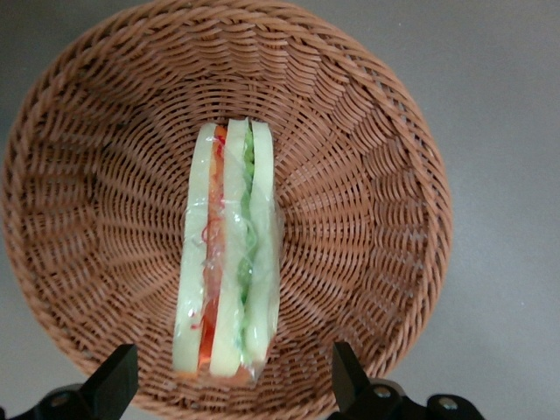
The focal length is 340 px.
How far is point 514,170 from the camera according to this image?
25.1cm

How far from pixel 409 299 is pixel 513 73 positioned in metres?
0.174

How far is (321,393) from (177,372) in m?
0.122

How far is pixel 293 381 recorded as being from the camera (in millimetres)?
259

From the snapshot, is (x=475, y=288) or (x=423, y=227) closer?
(x=423, y=227)

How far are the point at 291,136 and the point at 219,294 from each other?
12.3 cm

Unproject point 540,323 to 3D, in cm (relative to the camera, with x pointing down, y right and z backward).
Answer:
(9.0, 21.3, -27.9)

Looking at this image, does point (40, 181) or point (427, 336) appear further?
point (427, 336)

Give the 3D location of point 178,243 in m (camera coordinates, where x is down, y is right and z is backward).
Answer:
(0.022, -0.080, -0.259)

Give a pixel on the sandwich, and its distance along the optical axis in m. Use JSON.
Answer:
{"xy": [230, 259], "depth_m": 0.170}

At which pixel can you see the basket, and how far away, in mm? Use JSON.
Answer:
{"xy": [367, 131], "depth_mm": 218}

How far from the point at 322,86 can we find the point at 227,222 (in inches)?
4.19

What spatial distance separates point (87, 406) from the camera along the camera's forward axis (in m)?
0.106

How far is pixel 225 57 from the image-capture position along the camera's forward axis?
0.715 ft

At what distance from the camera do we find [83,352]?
249mm

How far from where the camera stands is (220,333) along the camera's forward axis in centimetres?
16.0

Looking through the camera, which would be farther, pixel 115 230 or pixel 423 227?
pixel 115 230

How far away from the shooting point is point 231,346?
159 mm

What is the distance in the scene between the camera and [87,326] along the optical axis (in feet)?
0.837
